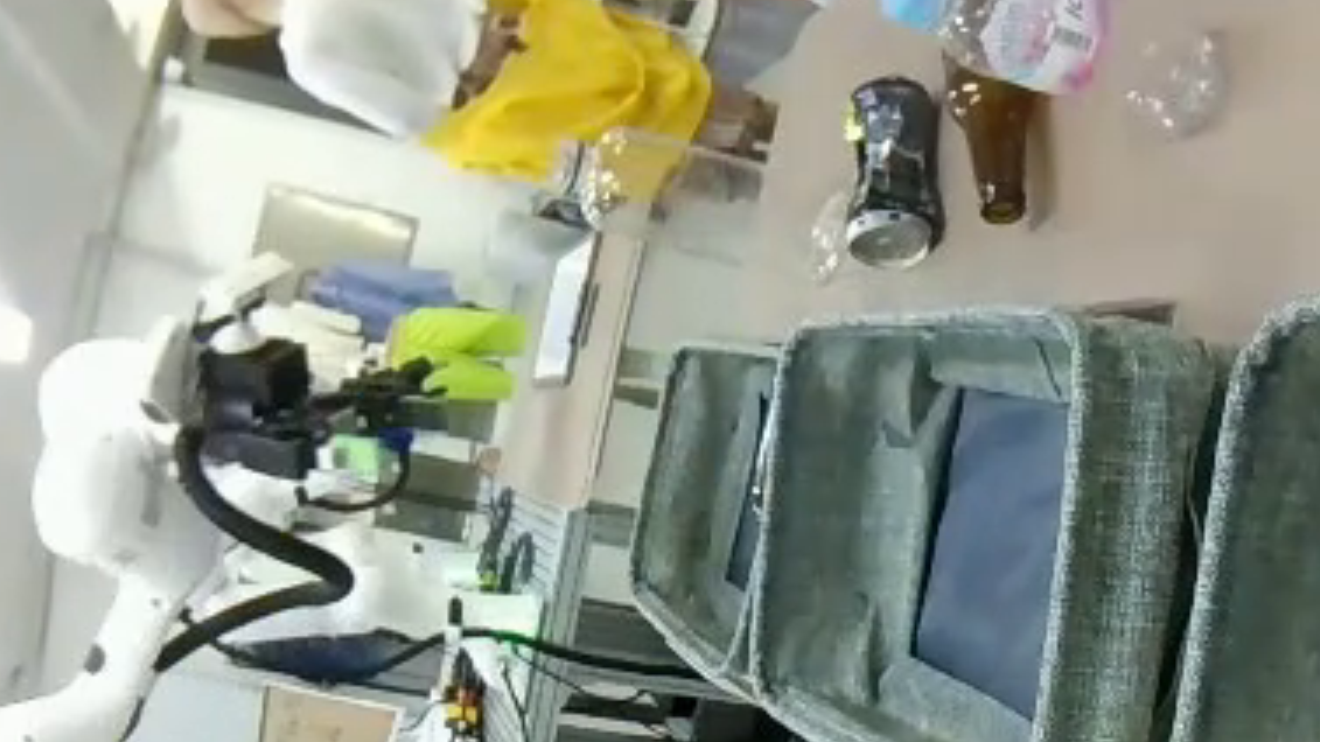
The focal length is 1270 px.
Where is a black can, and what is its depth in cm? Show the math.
Pixel: (891, 113)
Edge pixels: (896, 78), (896, 267)
Size in pixels = 267 − 78 = 189 px
Real size ≈ 13.2 cm
Distance from the camera = focal length × real size / size in pixels = 1270 × 13.2 / 189 = 88.7 cm
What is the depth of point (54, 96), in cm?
402.2
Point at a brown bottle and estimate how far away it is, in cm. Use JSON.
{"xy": [992, 141], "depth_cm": 71.0}
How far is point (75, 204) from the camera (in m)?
4.61
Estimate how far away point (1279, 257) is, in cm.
51.6
